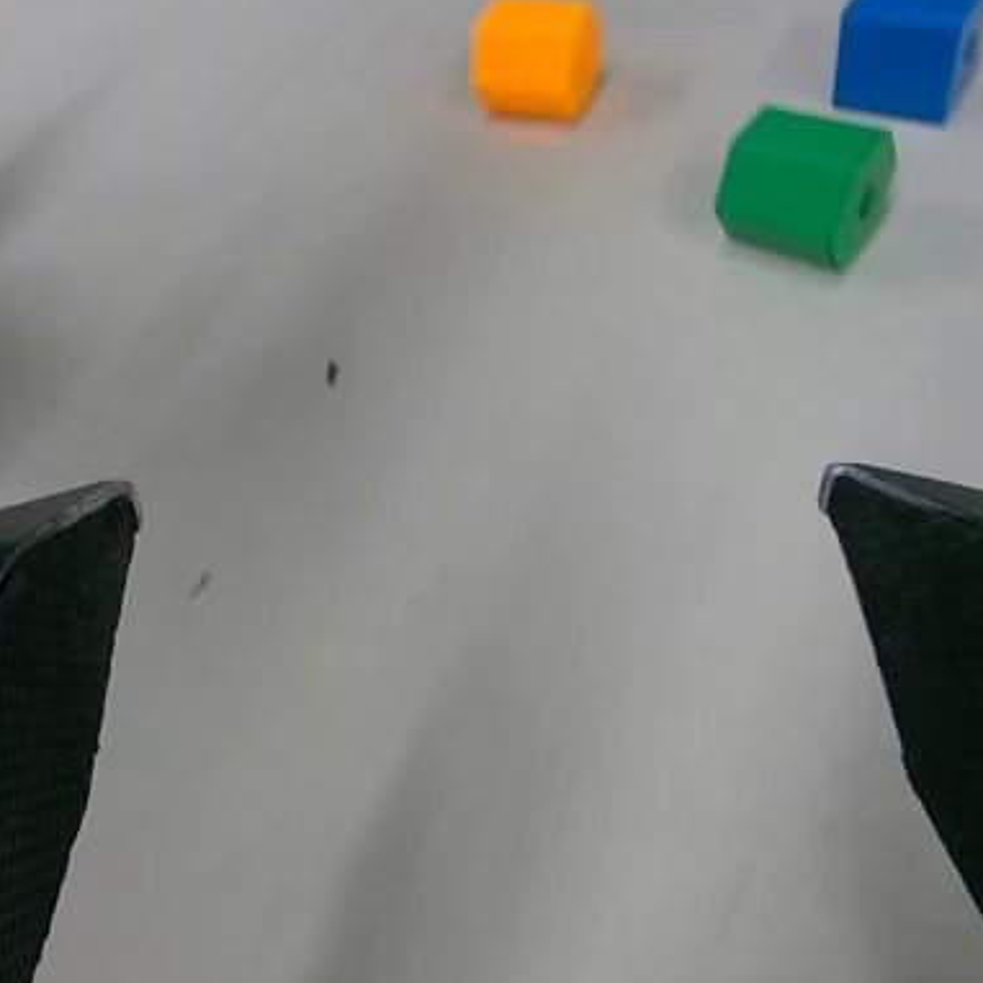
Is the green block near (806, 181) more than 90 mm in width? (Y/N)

N

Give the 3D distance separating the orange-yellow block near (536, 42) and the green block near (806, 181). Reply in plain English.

approx 94 mm

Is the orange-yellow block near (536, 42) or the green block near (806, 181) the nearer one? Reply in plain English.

The green block is nearer the lens.

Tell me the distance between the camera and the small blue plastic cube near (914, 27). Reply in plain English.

It's about 245 mm away.

